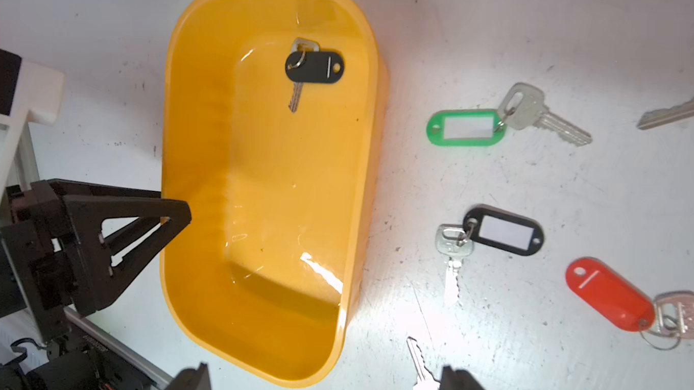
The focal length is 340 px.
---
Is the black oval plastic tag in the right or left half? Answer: right
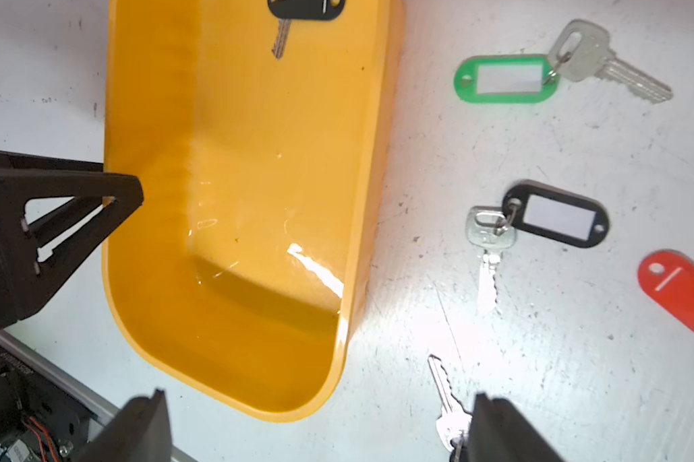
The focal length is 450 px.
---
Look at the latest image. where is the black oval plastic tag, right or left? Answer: right
